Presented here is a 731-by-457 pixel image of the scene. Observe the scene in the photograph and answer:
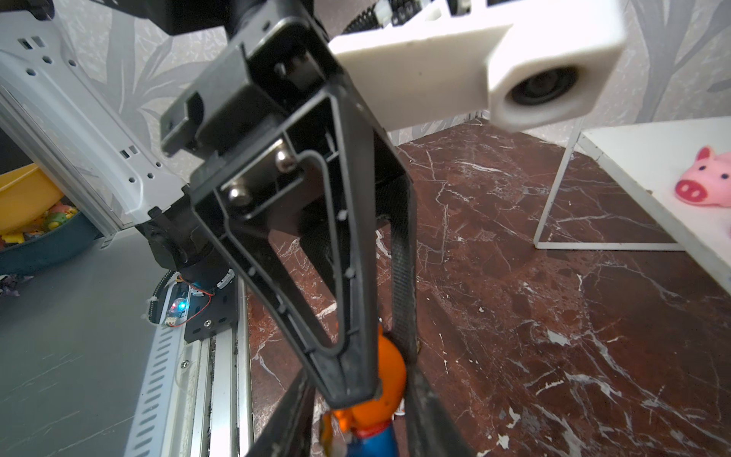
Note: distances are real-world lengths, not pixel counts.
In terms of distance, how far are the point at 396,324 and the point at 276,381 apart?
260mm

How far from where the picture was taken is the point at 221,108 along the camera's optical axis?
0.254ft

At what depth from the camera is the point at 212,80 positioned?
80 millimetres

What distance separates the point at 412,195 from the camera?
0.122 m

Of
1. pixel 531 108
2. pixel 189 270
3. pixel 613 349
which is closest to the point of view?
pixel 531 108

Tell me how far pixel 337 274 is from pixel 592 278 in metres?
0.405

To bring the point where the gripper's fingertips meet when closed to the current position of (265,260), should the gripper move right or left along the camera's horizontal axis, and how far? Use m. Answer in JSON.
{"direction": "left", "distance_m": 0.030}

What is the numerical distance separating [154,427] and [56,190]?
1.771 ft

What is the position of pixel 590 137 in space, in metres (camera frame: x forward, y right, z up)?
(0.265, 0.242, 0.089)

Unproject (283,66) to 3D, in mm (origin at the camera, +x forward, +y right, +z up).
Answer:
(78, -22, 46)

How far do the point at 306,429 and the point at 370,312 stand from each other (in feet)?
0.140

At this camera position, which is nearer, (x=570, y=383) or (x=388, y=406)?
(x=388, y=406)

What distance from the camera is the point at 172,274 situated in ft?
1.493

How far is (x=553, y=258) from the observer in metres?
0.364

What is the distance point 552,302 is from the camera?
1.040ft

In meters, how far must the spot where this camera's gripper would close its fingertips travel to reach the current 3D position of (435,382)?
0.223

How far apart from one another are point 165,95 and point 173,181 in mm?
353

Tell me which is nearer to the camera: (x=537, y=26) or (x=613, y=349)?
(x=537, y=26)

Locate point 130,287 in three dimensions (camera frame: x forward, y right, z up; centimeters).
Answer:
(46.0, -40.3, -9.5)

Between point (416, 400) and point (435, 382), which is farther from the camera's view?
point (435, 382)

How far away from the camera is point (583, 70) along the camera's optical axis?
76mm

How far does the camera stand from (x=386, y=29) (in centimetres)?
8.7

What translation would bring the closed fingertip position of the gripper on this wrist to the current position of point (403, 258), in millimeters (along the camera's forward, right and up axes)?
(15, 21, 39)

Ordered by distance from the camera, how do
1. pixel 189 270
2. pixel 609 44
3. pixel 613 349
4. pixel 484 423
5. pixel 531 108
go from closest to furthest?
1. pixel 609 44
2. pixel 531 108
3. pixel 484 423
4. pixel 613 349
5. pixel 189 270

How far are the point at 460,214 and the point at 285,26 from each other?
17.54 inches

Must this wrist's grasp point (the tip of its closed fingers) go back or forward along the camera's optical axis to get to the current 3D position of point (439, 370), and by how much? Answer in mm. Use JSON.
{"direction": "forward", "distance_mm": 186}

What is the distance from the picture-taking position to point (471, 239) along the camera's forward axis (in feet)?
1.357
